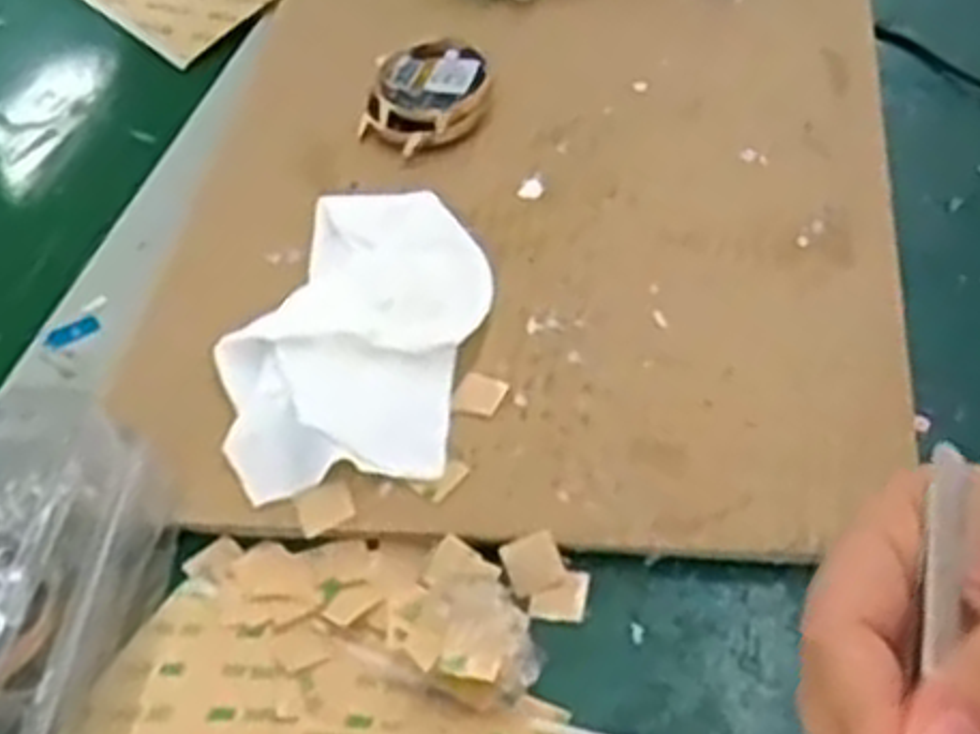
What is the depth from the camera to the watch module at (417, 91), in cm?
53.6
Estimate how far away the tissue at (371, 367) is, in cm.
45.0
